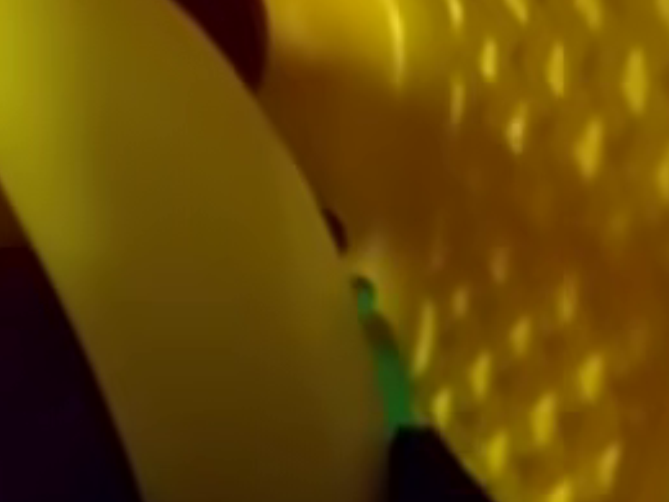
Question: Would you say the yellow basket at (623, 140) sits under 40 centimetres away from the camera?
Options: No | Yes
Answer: Yes

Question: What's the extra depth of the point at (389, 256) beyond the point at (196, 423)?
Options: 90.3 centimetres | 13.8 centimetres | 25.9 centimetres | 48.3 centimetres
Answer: 13.8 centimetres

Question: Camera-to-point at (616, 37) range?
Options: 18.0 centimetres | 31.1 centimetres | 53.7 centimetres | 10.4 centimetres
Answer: 18.0 centimetres

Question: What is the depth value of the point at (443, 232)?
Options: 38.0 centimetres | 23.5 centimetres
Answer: 23.5 centimetres

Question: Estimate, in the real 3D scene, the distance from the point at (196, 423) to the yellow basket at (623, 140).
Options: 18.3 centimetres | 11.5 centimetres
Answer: 11.5 centimetres

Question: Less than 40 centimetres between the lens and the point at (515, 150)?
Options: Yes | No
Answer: Yes

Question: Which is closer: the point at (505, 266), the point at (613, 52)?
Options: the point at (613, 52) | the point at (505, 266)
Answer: the point at (613, 52)

